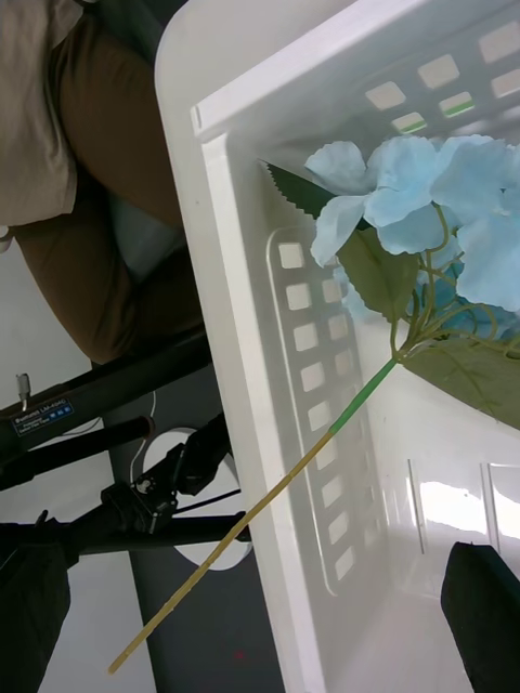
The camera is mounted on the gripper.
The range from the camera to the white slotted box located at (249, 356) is 23.8 cm.
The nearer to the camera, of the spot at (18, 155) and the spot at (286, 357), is the spot at (286, 357).
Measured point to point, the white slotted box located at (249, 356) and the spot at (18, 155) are 69.5 cm apart.
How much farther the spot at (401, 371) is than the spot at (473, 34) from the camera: 12.3 cm.
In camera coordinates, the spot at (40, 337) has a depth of 168.1 cm.
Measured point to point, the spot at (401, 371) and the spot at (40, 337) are 168.9 cm apart.
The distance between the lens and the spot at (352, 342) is 30.3 cm.
